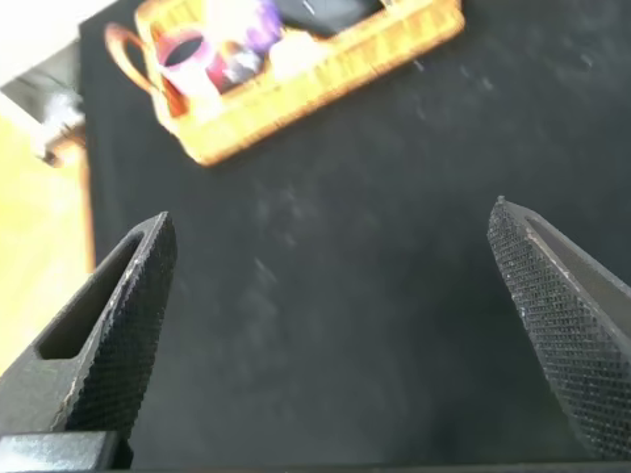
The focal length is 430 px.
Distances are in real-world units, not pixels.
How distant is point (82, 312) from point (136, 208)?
1.733 ft

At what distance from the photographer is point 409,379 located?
36.2 centimetres

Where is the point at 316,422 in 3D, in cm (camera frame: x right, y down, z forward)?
(0.0, 16.0, 36.6)

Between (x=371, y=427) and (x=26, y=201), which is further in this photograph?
(x=26, y=201)

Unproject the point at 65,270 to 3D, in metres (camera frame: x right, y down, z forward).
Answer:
(-1.008, 0.135, 1.661)

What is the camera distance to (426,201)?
1.447 feet

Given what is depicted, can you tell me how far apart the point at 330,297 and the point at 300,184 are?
0.493ft

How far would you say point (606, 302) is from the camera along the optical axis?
8.4cm

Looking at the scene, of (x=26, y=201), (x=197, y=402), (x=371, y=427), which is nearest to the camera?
(x=371, y=427)

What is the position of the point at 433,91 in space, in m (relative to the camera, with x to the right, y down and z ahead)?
(0.140, -0.173, 0.511)

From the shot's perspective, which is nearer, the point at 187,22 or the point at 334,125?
the point at 334,125

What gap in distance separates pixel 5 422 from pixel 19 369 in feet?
0.035

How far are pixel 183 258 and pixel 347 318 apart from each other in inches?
8.56

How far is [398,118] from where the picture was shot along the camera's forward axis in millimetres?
506

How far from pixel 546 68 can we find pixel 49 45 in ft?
6.295

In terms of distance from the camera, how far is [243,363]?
1.351ft

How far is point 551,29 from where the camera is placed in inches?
19.77

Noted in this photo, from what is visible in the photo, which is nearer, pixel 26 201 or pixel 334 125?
pixel 334 125

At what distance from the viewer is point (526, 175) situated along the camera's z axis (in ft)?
1.386

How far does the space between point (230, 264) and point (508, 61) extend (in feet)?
1.302

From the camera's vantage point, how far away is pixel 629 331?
0.078m

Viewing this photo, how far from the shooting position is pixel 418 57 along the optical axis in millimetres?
544

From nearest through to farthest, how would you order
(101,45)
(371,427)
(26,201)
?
(371,427), (101,45), (26,201)
